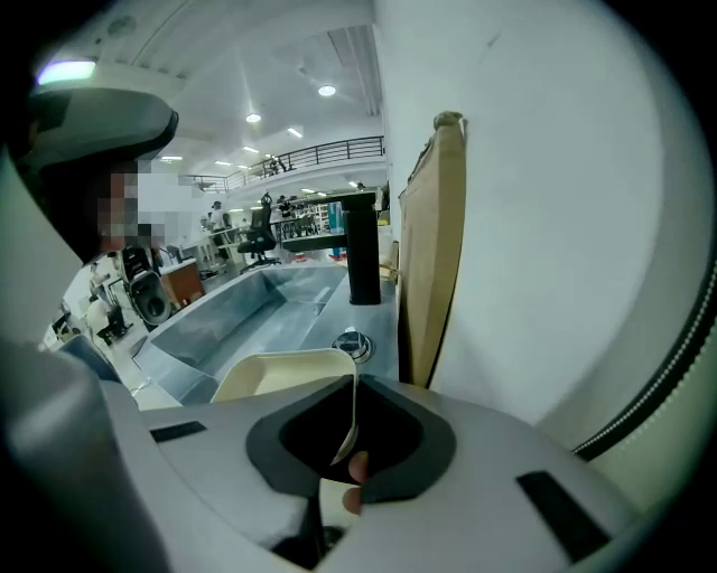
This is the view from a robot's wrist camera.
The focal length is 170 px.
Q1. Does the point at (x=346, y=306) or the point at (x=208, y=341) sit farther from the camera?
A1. point at (x=208, y=341)

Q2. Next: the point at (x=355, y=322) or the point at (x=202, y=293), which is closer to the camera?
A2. point at (x=355, y=322)

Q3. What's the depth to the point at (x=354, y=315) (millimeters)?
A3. 257

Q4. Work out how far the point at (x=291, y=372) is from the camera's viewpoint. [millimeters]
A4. 154

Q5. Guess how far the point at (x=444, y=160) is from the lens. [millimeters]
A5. 82

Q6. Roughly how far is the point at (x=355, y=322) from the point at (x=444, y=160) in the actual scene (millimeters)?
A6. 210

